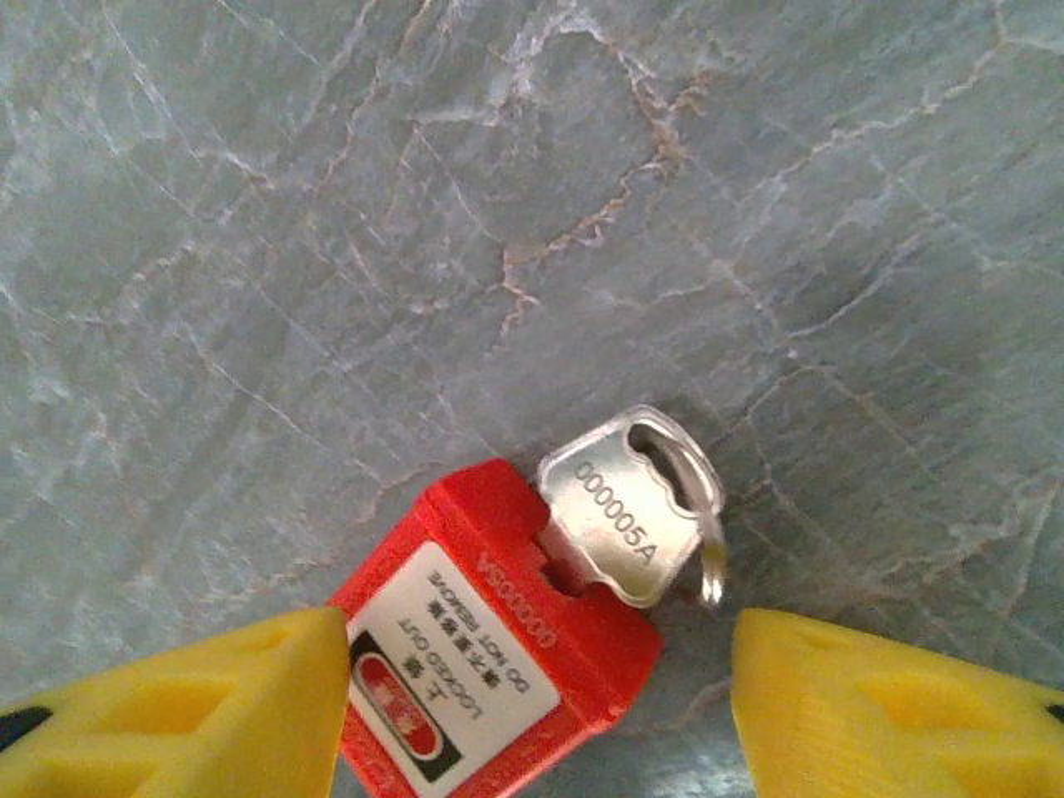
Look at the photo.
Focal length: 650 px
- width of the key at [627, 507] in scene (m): 0.024
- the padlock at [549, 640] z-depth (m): 0.082
